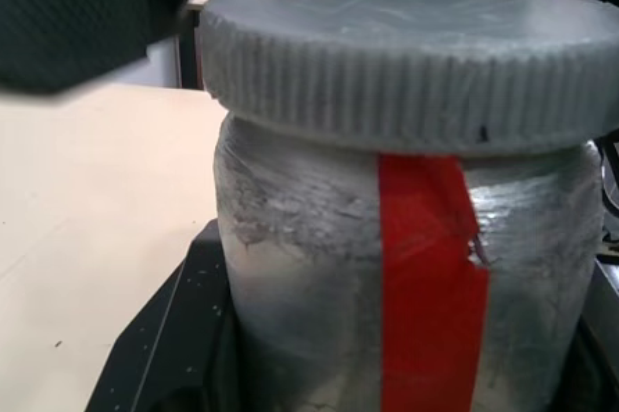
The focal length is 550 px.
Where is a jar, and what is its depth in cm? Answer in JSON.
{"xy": [407, 312], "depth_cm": 5.6}
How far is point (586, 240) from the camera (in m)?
0.06
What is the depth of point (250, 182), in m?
0.06
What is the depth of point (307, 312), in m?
0.06
